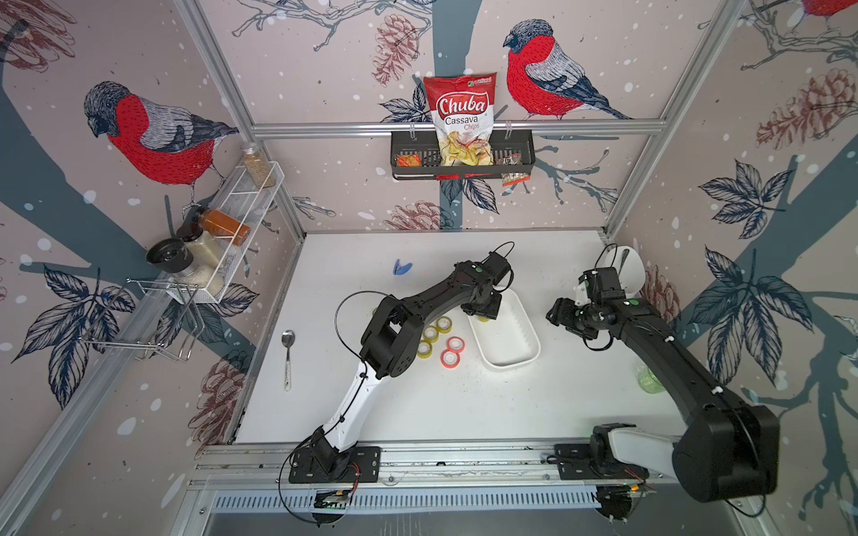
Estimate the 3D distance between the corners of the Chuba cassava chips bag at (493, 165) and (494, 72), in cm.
22.4
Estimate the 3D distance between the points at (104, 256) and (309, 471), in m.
0.59
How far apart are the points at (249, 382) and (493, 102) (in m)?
1.02
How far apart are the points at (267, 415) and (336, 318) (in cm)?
47.5
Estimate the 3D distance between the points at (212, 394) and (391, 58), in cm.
96.0
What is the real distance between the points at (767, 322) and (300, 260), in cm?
128.7
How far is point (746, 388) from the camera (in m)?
0.73
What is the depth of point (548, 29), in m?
0.79
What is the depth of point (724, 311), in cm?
78.1
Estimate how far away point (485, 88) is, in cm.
81.2
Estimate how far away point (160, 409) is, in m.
0.66
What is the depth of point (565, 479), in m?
0.73
